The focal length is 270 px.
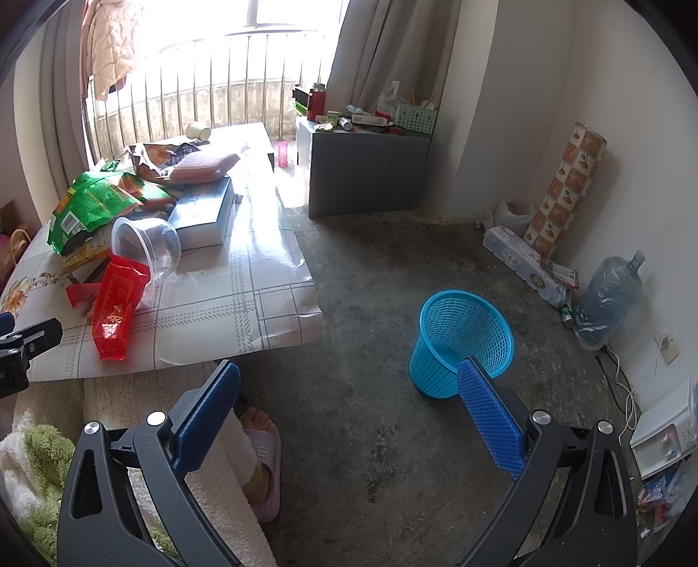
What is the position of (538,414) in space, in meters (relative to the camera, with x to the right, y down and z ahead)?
(0.061, 0.040, 0.063)

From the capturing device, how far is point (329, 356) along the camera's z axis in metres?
0.741

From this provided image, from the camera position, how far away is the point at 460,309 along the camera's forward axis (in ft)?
2.230

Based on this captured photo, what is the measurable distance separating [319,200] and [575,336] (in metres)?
1.335

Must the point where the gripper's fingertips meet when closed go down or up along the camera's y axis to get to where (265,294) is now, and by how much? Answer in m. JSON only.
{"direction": "up", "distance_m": 0.032}

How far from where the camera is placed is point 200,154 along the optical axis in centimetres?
33.2

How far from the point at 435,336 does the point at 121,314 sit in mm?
736

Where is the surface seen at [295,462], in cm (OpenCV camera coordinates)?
(-12.0, 40.7, 52.9)

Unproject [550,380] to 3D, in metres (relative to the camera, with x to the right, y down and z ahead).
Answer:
(0.732, 0.330, 0.722)

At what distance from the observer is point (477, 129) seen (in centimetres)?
96.0

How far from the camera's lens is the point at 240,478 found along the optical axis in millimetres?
345

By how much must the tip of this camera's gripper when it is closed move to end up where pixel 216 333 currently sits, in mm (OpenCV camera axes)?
(-112, 1, 79)

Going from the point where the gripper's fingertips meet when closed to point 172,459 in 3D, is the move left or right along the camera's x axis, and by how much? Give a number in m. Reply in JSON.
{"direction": "left", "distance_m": 0.048}

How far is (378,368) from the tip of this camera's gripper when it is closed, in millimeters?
635

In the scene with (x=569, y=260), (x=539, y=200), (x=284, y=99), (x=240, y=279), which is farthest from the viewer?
(x=284, y=99)

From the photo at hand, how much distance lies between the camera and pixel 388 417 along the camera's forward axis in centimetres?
63.3

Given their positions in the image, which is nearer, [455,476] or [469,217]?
[455,476]

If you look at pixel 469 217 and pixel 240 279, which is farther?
pixel 469 217

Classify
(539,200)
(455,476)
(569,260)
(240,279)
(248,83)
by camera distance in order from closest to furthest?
(240,279) → (455,476) → (569,260) → (539,200) → (248,83)

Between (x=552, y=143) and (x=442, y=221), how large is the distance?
85.5 cm

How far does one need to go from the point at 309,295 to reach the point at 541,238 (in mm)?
1319

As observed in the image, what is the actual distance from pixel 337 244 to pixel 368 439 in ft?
2.449

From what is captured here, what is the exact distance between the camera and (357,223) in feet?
3.972

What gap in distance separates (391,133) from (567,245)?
3.520 feet

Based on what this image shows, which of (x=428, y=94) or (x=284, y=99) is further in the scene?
(x=284, y=99)

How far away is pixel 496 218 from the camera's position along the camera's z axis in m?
1.277

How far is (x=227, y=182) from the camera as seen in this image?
0.331 metres
